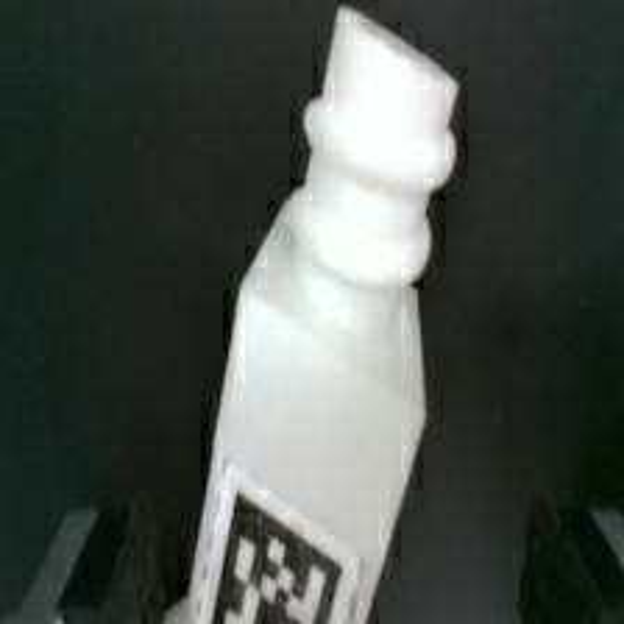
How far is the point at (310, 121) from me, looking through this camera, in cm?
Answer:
7.3 cm
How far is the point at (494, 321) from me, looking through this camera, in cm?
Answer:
9.2 cm
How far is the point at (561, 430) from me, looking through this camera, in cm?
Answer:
9.4 cm
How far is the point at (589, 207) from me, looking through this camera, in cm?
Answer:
8.4 cm
